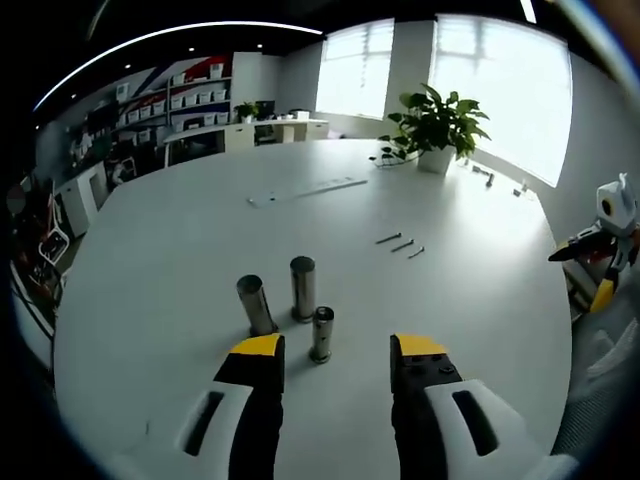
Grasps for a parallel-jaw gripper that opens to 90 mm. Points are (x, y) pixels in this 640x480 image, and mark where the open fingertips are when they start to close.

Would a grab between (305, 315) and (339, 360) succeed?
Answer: Yes

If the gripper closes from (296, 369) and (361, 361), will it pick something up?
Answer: No

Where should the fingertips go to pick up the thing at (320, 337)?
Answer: [[298, 335], [345, 340]]

